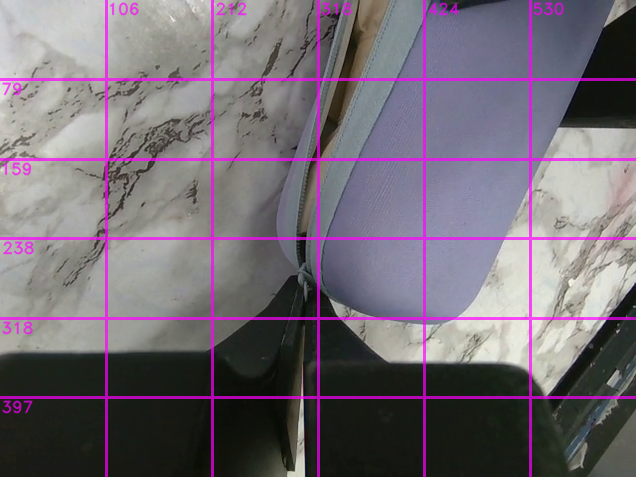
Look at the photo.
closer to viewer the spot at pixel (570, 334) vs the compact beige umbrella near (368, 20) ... the compact beige umbrella near (368, 20)
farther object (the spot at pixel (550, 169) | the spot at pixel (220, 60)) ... the spot at pixel (550, 169)
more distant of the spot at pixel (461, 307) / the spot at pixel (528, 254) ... the spot at pixel (528, 254)
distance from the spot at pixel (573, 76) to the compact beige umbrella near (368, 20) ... 66 millimeters
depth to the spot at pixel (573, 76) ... 118 millimeters
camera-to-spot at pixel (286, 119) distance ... 139 millimeters
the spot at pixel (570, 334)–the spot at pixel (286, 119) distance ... 265 millimeters
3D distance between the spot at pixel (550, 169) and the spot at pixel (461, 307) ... 138 millimeters
